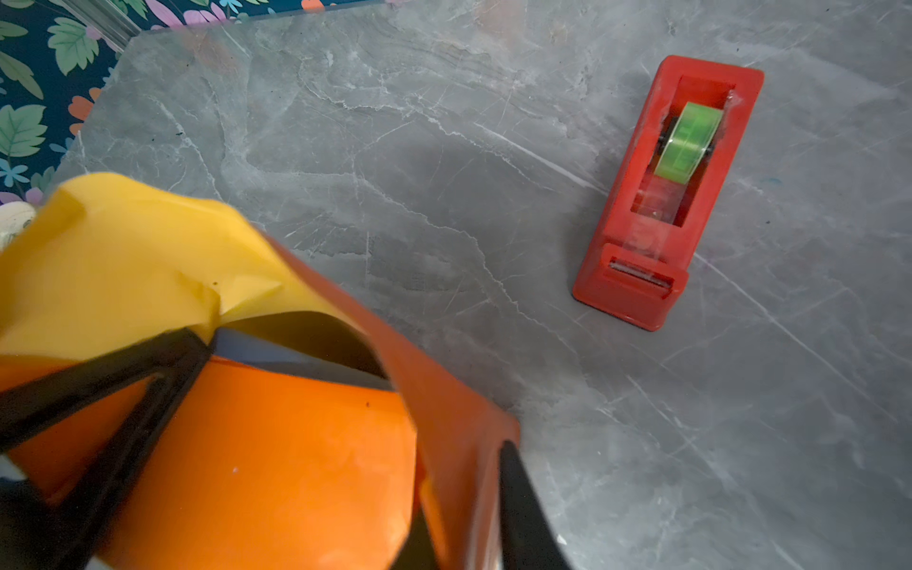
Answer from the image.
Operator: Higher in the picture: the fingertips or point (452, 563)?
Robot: The fingertips are higher in the picture.
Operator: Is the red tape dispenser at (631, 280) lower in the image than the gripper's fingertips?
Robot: No.
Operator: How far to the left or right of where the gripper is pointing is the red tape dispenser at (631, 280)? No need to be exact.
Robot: Probably 9 cm to the right.
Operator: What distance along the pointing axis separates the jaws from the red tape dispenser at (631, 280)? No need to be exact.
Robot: The red tape dispenser at (631, 280) is 9 cm ahead.
